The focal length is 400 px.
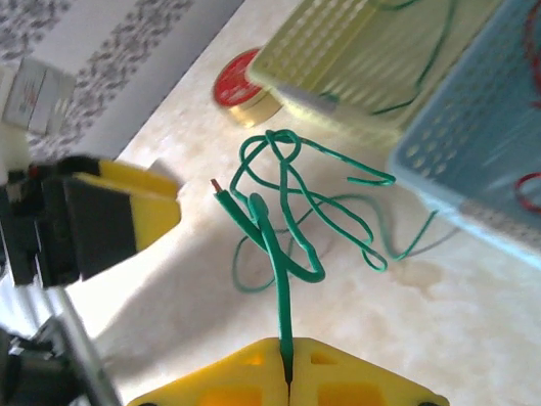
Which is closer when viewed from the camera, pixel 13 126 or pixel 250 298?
pixel 13 126

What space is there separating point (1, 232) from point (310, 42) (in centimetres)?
35.9

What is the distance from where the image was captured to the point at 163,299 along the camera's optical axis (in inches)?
17.97

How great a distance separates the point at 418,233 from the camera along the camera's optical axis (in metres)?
0.331

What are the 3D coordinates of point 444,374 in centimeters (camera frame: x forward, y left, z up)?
(27.5, -12.2, -12.1)

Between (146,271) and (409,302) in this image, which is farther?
(146,271)

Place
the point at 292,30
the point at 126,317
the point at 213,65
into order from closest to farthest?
the point at 292,30 → the point at 126,317 → the point at 213,65

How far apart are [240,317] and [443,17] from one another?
14.91 inches

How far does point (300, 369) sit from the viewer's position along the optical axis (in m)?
0.074

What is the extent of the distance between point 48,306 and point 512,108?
611 millimetres

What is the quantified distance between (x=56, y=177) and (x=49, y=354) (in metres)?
0.371

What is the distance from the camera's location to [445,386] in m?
0.272

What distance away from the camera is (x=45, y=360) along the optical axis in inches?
17.71

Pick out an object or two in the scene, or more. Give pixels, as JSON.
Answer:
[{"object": "green wire", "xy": [282, 266]}]

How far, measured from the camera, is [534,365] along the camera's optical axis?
0.250 metres

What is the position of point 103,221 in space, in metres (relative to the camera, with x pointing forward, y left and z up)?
(0.229, 0.094, -0.010)

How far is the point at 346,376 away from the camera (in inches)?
2.82

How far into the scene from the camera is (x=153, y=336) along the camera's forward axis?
1.435 ft
